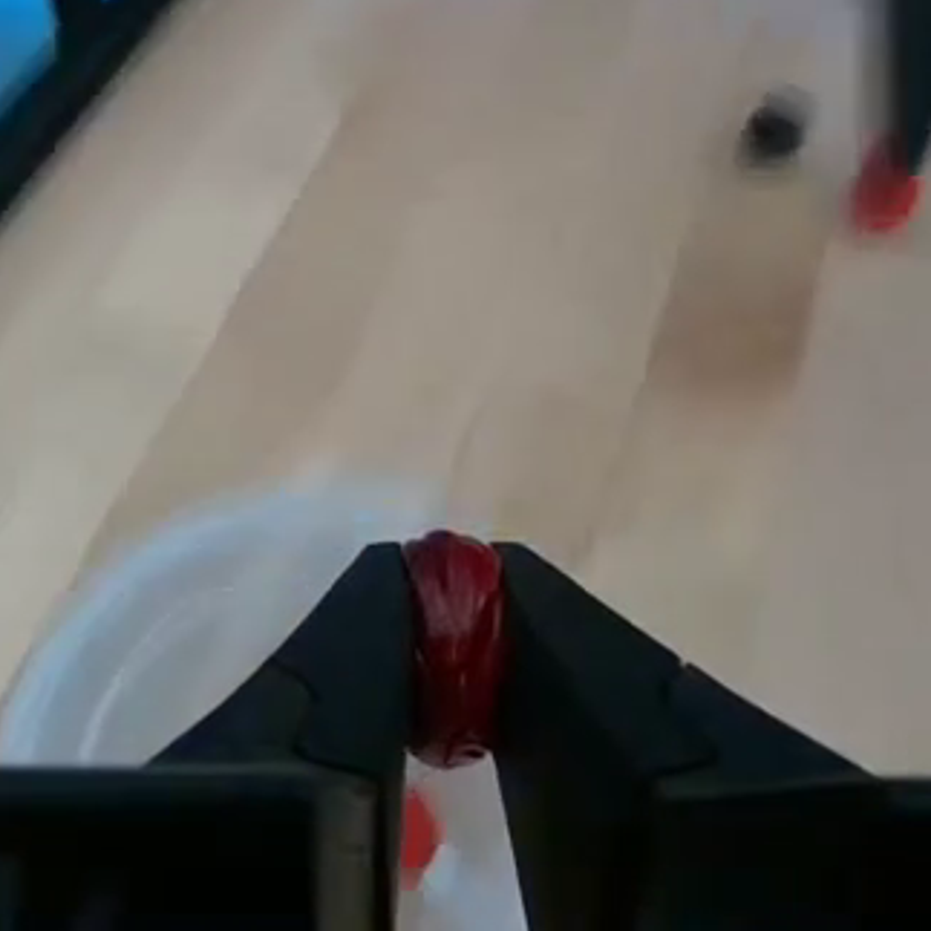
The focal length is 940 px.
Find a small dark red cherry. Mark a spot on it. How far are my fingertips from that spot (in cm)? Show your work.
Where the fingertips would meet: pixel (449, 590), depth ≈ 11.0 cm
Small dark red cherry: pixel (451, 644), depth ≈ 9.5 cm
Ahead = object depth - fingertip depth = 9.5 - 11.0 = -1.5 cm
Right of the fingertips ≈ -0.1 cm
Down from the fingertips ≈ 0.3 cm
Total distance = √(ahead² + right² + down²) = √((-1.5)² + (-0.1)² + 0.3²) = 1.5 cm
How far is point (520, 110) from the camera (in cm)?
37.8
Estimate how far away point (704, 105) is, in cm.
37.7
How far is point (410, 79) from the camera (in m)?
0.391
